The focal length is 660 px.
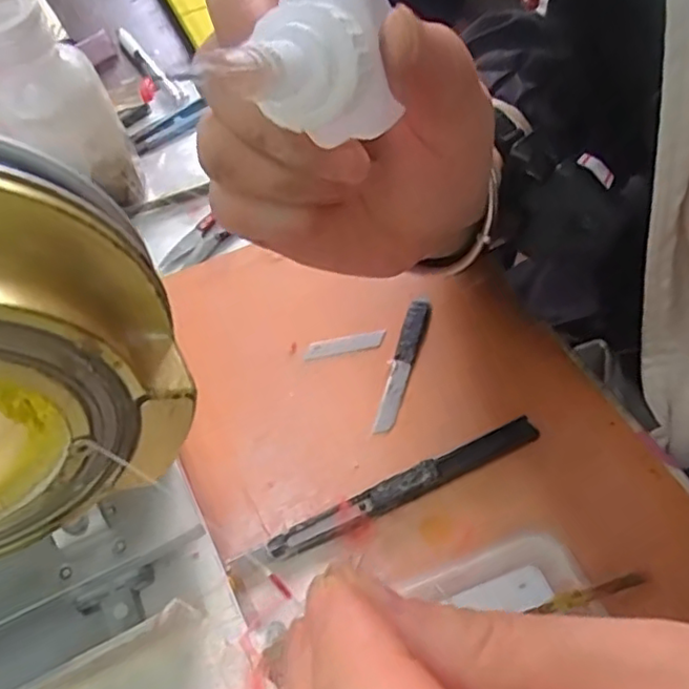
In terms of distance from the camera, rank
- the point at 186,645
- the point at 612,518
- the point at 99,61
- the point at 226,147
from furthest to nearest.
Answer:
the point at 99,61
the point at 612,518
the point at 186,645
the point at 226,147

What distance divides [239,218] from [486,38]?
7.18 inches

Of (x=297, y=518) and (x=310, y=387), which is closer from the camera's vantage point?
(x=297, y=518)

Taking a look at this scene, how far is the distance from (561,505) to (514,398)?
0.053 meters

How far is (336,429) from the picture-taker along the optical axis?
0.306 meters

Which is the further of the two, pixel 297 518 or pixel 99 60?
pixel 99 60

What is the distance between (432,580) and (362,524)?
0.037 m

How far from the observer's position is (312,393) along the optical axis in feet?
1.050

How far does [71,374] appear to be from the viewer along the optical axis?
0.471 feet

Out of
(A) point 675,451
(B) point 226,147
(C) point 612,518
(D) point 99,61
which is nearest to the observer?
(B) point 226,147

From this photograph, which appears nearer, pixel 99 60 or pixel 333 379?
pixel 333 379

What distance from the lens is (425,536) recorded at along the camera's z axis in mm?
274

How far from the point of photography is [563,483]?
0.280 metres

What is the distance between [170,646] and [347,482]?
96 mm

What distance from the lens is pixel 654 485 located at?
0.903 feet

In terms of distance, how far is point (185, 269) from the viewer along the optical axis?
0.374 m

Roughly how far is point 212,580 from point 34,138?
9.68 inches

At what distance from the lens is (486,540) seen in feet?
0.886

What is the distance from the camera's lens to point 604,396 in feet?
1.005

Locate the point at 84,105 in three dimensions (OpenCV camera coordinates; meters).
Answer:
(-0.139, -0.128, 0.350)

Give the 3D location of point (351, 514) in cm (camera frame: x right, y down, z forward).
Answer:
(0.3, 7.1, 27.6)

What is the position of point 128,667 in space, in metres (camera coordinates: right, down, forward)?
(-0.076, 0.113, 0.230)

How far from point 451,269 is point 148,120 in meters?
0.312
